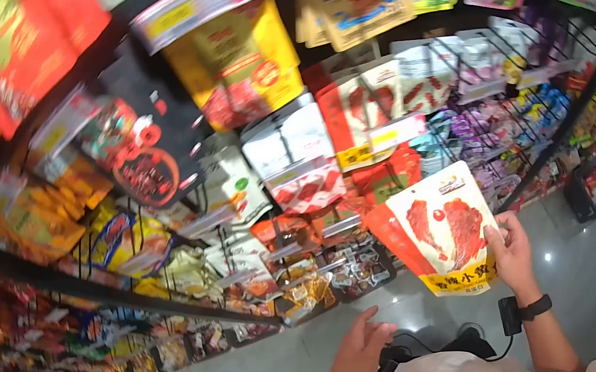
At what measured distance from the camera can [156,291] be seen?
858mm

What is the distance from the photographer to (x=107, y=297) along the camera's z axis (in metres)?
1.418

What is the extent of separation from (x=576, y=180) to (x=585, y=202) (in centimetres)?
13.1

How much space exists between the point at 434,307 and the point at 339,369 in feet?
3.780

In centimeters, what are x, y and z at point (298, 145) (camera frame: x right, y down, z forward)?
(-0.1, -7.8, 58.2)

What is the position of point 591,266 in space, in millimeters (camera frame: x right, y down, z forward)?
(1521, 382, 991)

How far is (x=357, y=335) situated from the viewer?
0.409 metres

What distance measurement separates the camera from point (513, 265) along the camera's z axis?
0.367 m

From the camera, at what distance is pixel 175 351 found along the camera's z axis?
137.2 centimetres

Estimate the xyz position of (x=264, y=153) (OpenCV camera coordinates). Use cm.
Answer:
(-6.4, -6.2, 58.3)

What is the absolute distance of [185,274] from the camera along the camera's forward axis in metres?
0.827

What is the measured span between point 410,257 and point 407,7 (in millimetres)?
429

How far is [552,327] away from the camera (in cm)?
30.5

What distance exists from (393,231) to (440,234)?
0.079m

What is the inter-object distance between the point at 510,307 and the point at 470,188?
0.219 meters

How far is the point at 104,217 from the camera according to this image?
0.627 meters

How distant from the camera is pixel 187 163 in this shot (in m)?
0.409

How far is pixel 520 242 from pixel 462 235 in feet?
0.319
